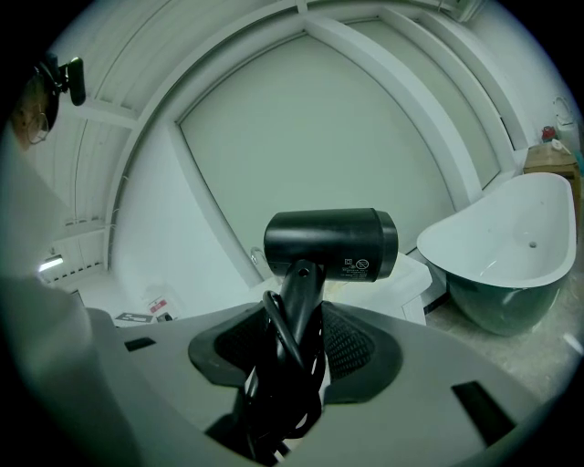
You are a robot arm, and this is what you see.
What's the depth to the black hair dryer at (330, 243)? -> 12 centimeters
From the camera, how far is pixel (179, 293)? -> 106 centimeters
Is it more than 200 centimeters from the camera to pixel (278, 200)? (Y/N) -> N
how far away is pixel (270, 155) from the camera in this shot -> 85 centimeters
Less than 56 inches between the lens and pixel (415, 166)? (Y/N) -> Y
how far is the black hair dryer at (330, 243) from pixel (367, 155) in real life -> 92 centimeters
